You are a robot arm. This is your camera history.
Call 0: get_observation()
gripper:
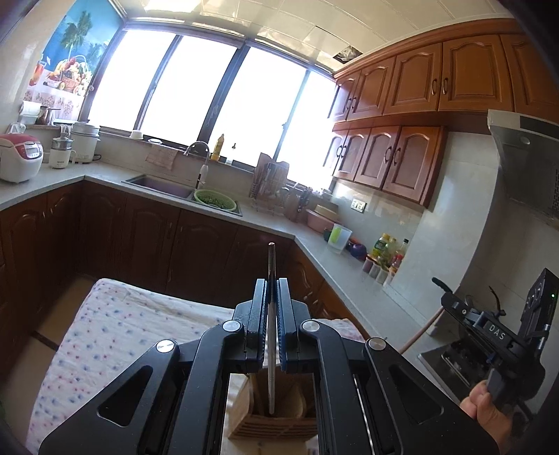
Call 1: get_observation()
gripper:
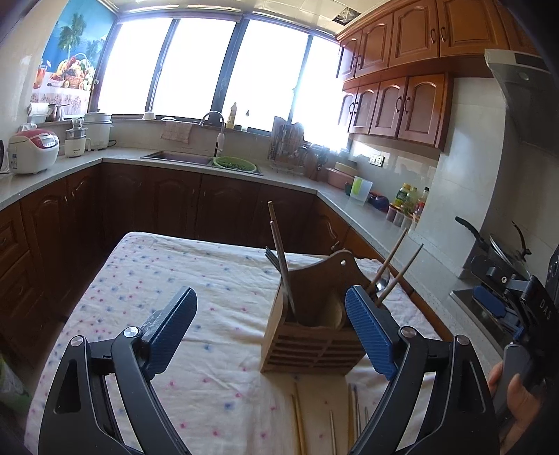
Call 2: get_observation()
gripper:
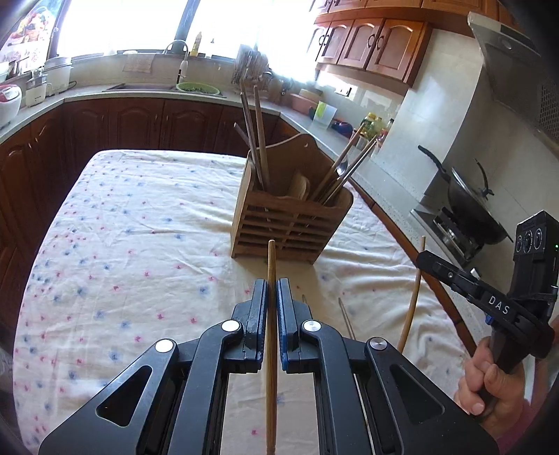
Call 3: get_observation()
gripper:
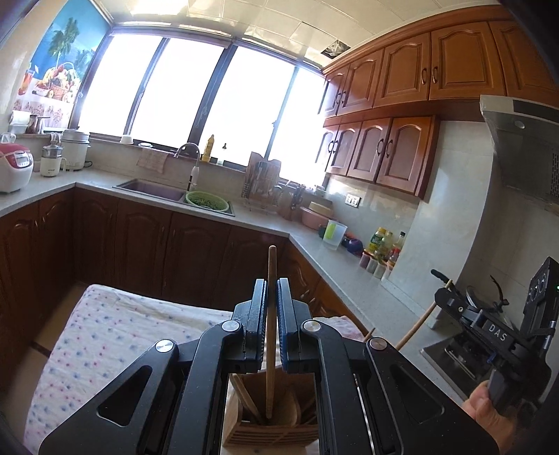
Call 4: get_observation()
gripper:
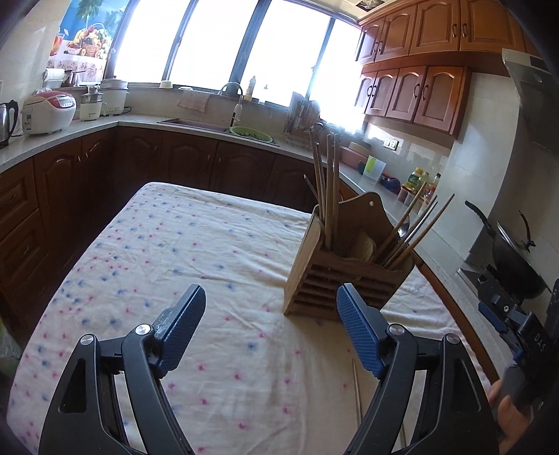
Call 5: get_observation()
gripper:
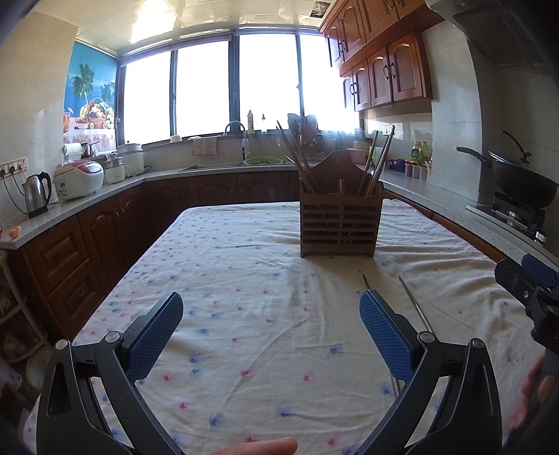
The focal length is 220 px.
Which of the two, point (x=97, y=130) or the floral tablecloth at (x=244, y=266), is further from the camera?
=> point (x=97, y=130)
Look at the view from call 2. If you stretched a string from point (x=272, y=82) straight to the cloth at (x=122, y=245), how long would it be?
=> My estimate is 1.63 m.
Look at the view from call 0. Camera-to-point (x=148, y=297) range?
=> About 0.45 m.
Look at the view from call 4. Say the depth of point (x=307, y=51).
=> Roughly 1.45 m.
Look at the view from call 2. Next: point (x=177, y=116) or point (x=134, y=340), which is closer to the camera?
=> Looks like point (x=134, y=340).
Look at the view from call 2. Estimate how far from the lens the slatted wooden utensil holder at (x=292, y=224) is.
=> The slatted wooden utensil holder at (x=292, y=224) sits about 0.29 m away.
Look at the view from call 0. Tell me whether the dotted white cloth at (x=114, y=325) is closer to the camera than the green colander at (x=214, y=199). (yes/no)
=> yes
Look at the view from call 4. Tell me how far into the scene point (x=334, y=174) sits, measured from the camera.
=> It's 0.21 m away.
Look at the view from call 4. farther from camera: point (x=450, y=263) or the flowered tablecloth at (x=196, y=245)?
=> Point (x=450, y=263) is further away.
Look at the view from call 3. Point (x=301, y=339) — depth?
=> That's 0.08 m.
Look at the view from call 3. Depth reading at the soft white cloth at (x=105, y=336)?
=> Somewhere near 0.30 m.
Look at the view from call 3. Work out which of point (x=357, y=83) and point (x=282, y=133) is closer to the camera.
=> Going with point (x=357, y=83).
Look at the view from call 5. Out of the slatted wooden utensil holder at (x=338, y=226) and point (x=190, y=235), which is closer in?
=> The nearer one is the slatted wooden utensil holder at (x=338, y=226).
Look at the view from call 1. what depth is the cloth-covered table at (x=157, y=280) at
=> It's about 0.38 m away.
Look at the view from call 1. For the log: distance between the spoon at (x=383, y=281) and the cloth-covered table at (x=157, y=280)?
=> Roughly 0.39 m in a straight line.
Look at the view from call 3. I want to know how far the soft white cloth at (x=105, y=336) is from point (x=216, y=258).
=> Around 0.98 m.
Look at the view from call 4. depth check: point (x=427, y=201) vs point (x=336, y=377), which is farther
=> Point (x=427, y=201), I'd say.
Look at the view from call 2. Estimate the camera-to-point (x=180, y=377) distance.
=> Roughly 0.06 m.
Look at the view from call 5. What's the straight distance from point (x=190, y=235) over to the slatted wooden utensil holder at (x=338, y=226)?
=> Approximately 0.33 m.
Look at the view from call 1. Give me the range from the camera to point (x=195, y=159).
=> It's about 1.50 m away.
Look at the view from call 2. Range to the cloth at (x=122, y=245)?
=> I'd say 0.26 m.
